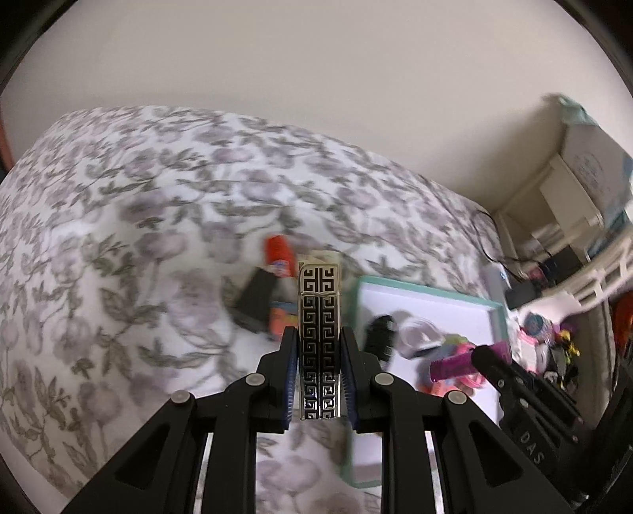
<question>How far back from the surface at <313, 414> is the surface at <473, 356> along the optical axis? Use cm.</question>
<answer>3.6 cm</answer>
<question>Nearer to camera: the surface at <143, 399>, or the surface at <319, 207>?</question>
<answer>the surface at <143, 399></answer>
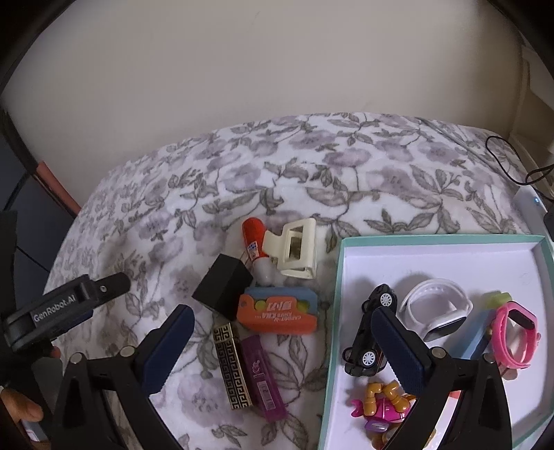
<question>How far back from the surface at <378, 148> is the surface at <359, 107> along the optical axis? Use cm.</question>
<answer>7.8 cm</answer>
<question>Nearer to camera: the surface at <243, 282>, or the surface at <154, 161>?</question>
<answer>the surface at <243, 282></answer>
